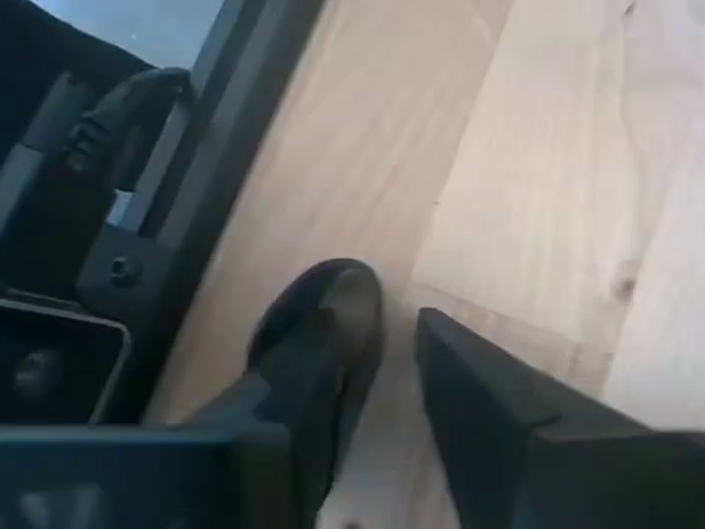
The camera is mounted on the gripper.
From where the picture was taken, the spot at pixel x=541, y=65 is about 120 mm away.
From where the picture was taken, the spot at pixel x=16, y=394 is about 77 mm away.
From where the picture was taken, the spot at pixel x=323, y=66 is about 127 mm away.
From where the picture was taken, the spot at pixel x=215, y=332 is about 113 mm away.
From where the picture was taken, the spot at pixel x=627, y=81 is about 117 mm away.
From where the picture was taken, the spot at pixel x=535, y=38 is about 122 mm away.
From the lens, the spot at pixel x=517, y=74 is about 120 mm away.
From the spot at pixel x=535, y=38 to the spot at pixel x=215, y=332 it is 108 mm.
